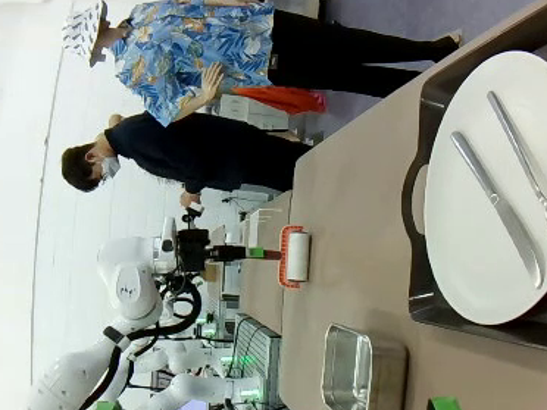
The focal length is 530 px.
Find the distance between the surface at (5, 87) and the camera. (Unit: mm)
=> 3920 mm.
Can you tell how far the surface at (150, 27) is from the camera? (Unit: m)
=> 1.994 m.
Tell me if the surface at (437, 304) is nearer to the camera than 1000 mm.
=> Yes.
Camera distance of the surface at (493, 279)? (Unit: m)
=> 0.465 m.
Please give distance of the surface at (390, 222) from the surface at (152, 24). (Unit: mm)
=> 1587 mm.
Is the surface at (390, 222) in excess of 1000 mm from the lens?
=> No.
